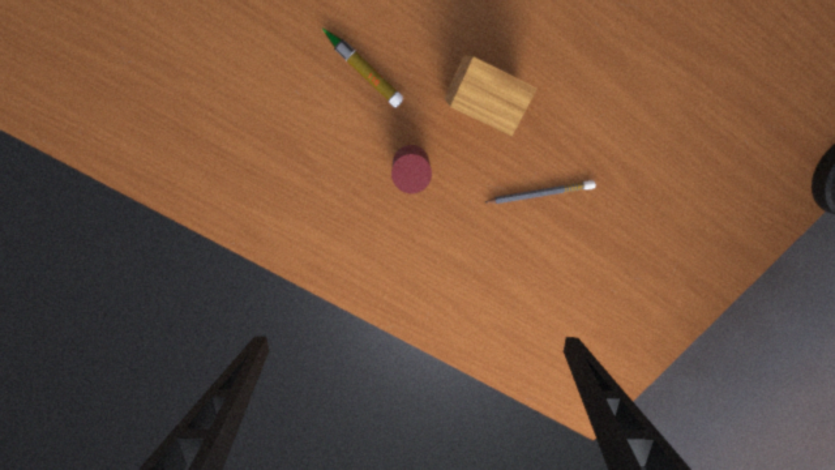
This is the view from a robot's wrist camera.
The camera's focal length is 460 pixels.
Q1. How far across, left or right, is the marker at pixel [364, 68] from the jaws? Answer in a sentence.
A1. The sideways correction needed to align the end effector with the marker at pixel [364, 68] is 46mm left.

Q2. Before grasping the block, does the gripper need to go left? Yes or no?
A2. No.

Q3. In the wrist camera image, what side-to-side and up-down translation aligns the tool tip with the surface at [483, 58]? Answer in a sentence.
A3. To face the surface at [483, 58] head-on, the hand should translate 60mm right and 65mm up.

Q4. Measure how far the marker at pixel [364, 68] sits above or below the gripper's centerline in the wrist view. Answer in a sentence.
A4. Viewed through the wrist-mounted camera, the marker at pixel [364, 68] is displaced vertically from the gripper's boresight by 58mm up.

